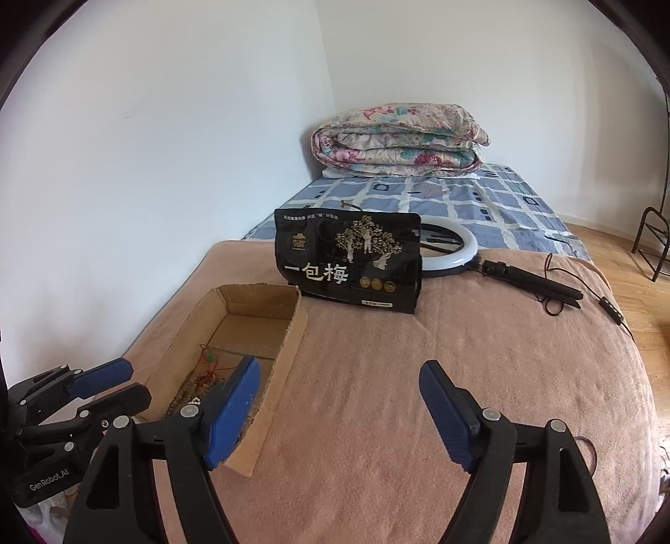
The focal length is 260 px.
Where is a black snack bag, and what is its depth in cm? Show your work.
Pixel: (354, 257)
Edge pixels: (344, 302), (350, 210)
Span in pixels = √((350 − 344)² + (302 − 210)²) = 92 px
Physical span ≈ 14.1 cm
Distance = focal length × physical span ÷ span in pixels = 260 × 14.1 ÷ 92 = 39.8 cm
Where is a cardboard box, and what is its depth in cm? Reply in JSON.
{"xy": [259, 320], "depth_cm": 40.8}
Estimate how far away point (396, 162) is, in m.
0.946
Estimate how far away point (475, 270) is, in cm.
40.7
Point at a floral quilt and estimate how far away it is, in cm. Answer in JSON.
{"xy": [417, 140], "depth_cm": 86.4}
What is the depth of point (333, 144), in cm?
96.2
